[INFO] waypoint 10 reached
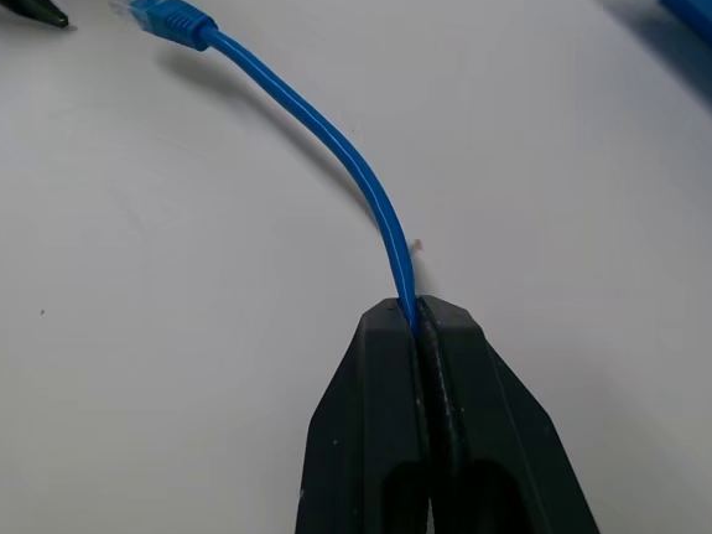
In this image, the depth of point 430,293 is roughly 11.1 centimetres.
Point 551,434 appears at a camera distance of 6.3 centimetres.
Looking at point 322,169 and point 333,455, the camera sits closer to point 333,455.
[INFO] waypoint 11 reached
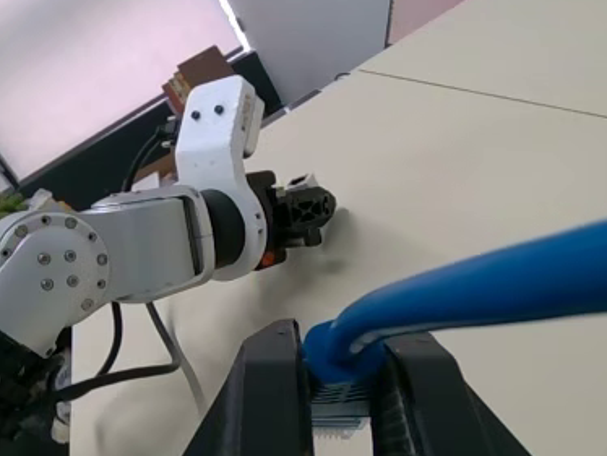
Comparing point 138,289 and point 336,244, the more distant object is point 336,244.
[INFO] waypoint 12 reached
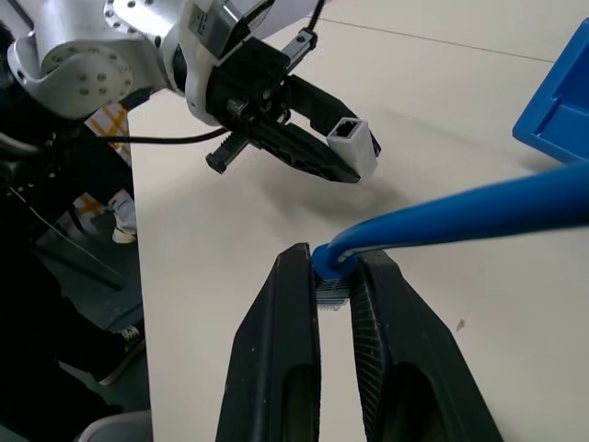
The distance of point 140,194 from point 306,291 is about 36.4 centimetres.
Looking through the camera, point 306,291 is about 7.2 centimetres away.
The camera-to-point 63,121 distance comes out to 26.9 centimetres.
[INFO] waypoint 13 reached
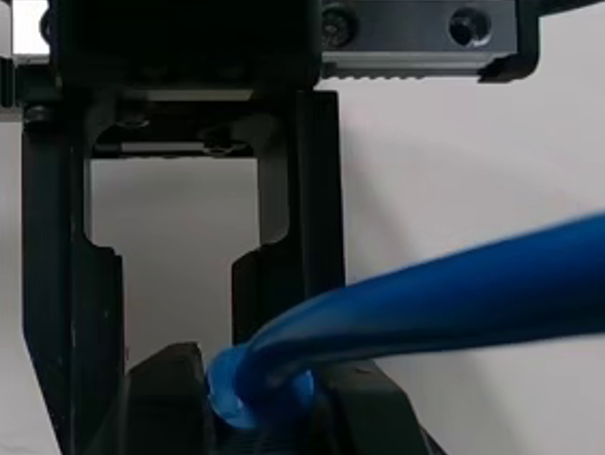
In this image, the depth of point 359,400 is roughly 7.7 centimetres.
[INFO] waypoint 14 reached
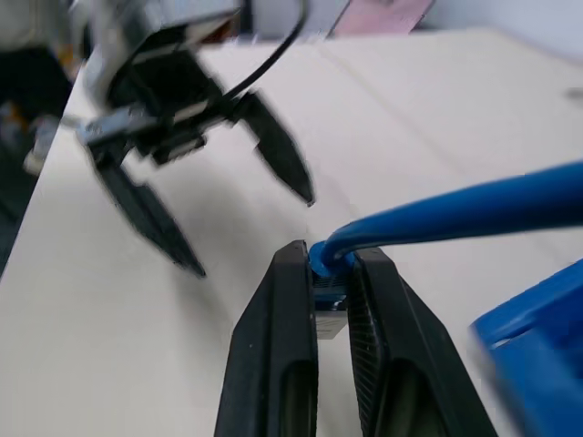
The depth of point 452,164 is 34.7 centimetres.
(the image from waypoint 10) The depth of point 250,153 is 13.9 centimetres.
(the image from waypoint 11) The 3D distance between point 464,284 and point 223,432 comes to 3.0 centimetres.
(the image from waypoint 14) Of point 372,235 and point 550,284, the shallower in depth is point 372,235.
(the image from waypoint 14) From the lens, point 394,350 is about 6.0 centimetres away.
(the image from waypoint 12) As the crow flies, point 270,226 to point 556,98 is 19.4 centimetres.
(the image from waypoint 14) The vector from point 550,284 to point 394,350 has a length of 14.6 centimetres.
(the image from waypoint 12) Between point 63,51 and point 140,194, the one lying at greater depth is point 140,194.
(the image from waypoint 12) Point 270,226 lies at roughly 28.0 centimetres from the camera.
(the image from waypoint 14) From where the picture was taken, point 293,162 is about 20.4 centimetres away.
